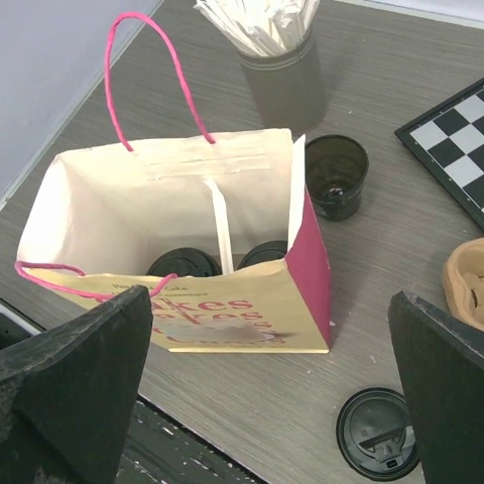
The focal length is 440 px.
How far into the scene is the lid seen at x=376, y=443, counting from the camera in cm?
46.2 centimetres
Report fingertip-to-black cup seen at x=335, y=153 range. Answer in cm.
42.9 centimetres
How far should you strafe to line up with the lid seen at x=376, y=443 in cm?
10.8 centimetres to the right
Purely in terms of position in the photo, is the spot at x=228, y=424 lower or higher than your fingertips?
lower
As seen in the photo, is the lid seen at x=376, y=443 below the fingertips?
yes
